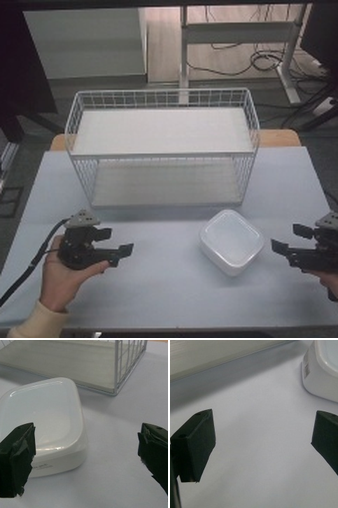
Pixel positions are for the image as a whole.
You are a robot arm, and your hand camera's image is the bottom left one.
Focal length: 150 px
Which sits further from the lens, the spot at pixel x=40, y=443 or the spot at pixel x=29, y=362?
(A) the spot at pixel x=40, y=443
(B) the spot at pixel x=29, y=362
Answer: (B) the spot at pixel x=29, y=362
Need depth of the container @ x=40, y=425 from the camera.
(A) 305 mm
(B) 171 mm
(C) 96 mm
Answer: (B) 171 mm
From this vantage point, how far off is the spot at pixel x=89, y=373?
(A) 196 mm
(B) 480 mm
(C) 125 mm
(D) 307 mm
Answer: (D) 307 mm
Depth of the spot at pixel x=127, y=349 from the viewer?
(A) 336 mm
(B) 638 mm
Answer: (A) 336 mm
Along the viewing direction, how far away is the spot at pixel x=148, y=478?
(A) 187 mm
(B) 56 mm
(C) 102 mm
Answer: (A) 187 mm
